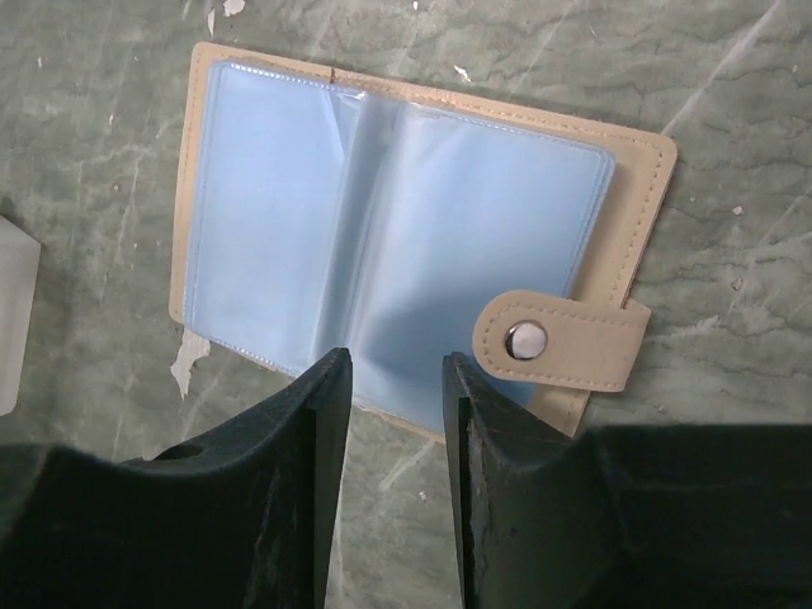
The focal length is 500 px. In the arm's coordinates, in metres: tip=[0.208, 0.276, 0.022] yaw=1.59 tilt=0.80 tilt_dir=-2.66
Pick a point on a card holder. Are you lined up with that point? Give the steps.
Card holder: at (433, 216)
Spot straight below the gripper: (420, 348)
Gap right in the image ≈ 0.004 m
Gap up in the image ≈ 0.042 m
Image right, in the arm's axes = (cos(yaw), sin(yaw)) = (cos(1.59), sin(1.59)) = (-0.019, 1.000)
Image up, in the arm's axes = (-sin(yaw), cos(yaw)) = (-1.000, -0.019)
Move = gap right * image right + gap up * image up = 0.004 * (-0.019, 1.000) + 0.042 * (-1.000, -0.019) = (-0.042, 0.003) m
Target = tip + move = (0.208, 0.276) + (-0.042, 0.003) = (0.166, 0.279) m
Length of the move = sqrt((-0.042)^2 + 0.003^2) = 0.042 m
Lined up (within 0.02 m)? 0.042 >= 0.02, so no
